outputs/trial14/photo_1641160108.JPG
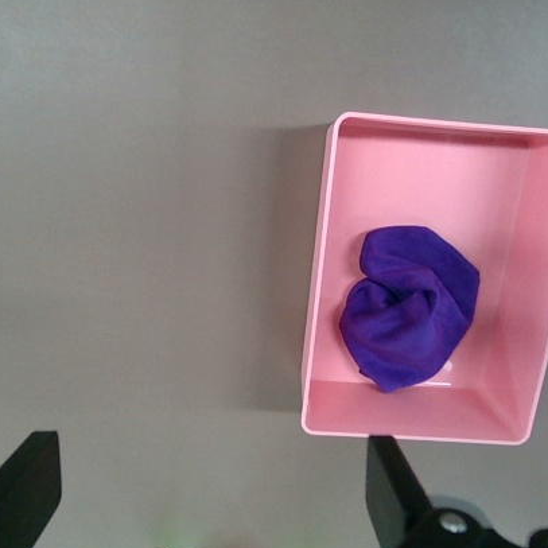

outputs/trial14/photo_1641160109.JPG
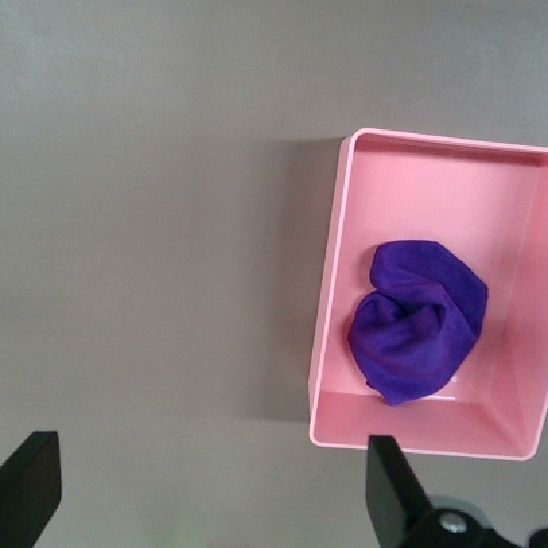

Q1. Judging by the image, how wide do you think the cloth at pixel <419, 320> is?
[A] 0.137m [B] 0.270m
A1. A

